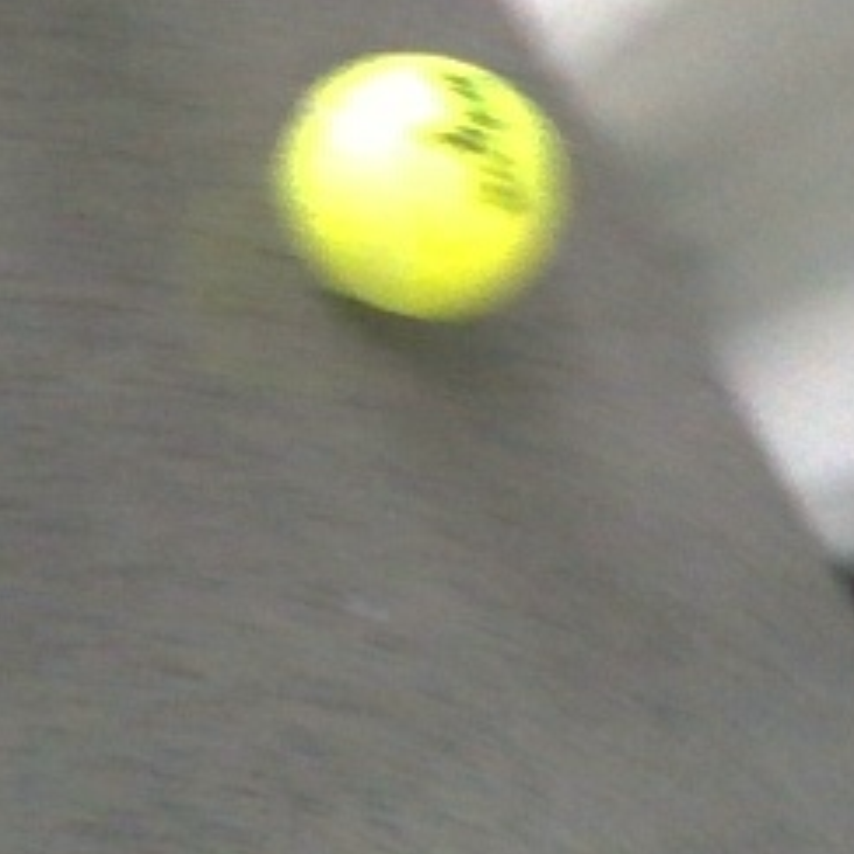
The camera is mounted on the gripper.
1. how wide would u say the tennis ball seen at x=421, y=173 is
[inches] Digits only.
3.0
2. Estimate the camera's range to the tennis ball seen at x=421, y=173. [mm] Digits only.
339
